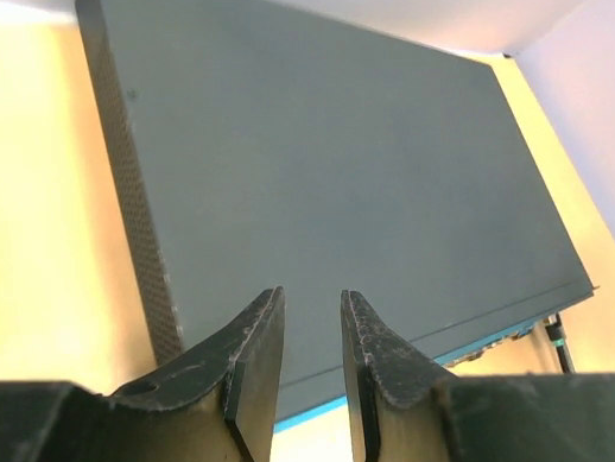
What's the camera's distance to the surface at (541, 74) (millimetres)? Don't use digits. -> seven hundred twelve millimetres
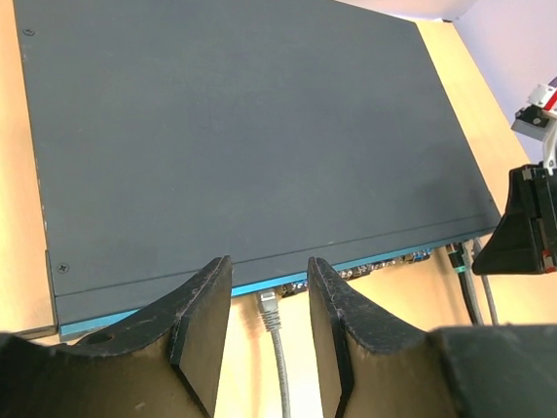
What's the camera's distance to the surface at (381, 204) (millimetres)? Don't use digits. -> three hundred thirty-two millimetres
